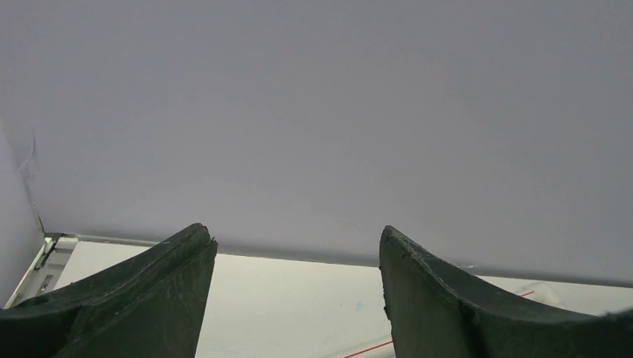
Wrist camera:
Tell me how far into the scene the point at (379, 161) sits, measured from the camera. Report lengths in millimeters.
516

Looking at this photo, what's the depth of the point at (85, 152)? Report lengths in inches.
19.1

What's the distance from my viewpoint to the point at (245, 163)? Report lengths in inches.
20.0

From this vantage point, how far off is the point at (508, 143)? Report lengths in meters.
0.508

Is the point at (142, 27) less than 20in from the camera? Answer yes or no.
yes

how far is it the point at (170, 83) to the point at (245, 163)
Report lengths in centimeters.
13.8

